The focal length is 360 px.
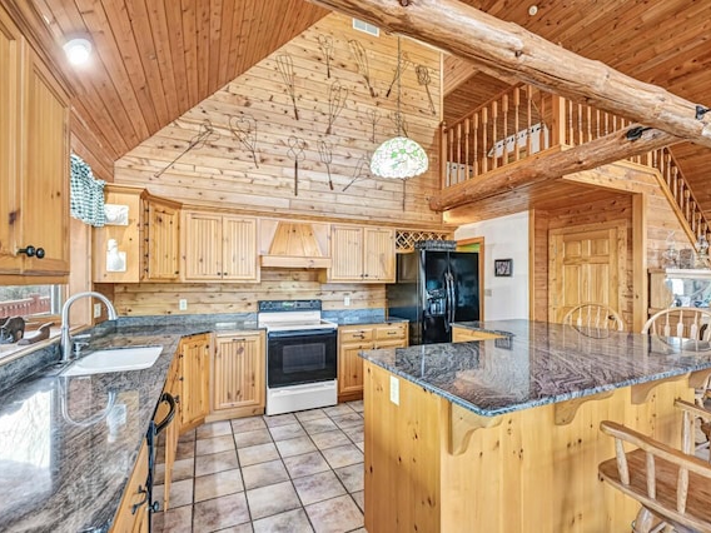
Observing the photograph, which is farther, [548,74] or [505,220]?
[505,220]

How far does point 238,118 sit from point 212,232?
54.8 inches

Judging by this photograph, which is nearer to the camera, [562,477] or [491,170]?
[562,477]

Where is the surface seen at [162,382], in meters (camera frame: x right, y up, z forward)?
(-0.95, -0.57, 1.76)

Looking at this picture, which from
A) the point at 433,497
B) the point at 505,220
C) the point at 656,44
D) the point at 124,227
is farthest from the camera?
the point at 505,220

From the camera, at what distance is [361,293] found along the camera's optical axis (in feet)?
16.0

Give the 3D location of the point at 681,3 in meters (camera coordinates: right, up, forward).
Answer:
(3.39, 2.74, 3.74)

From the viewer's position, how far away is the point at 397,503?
1.68 m

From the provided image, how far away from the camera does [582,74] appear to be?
2.01 m

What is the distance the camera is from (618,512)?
1.90 m

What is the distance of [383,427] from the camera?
180cm

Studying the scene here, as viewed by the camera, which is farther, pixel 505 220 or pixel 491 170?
pixel 505 220

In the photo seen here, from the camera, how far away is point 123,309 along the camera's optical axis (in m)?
3.72

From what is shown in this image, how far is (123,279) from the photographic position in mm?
3113

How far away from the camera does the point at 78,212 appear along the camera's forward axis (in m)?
2.63

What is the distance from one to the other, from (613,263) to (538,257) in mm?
917

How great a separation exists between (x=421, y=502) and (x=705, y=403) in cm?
450

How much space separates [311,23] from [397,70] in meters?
1.40

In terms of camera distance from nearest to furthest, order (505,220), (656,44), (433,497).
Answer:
(433,497) → (656,44) → (505,220)

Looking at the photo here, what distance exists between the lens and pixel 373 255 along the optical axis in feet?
15.2

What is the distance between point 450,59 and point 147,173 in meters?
5.52

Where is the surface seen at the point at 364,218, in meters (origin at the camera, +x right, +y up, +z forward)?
(0.12, 0.64, 4.74)

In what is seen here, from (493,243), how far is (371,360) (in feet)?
15.4
